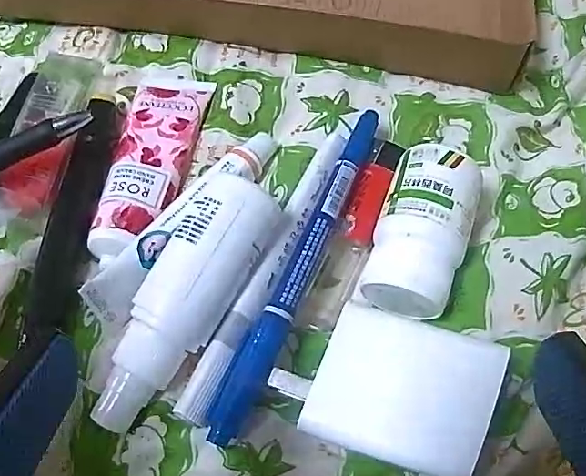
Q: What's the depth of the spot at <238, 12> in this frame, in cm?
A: about 23.5cm
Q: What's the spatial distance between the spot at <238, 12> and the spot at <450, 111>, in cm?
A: about 10.5cm
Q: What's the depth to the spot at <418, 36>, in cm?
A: about 22.4cm
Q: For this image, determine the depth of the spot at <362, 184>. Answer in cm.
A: about 21.4cm
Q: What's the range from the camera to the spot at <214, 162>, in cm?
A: about 23.1cm
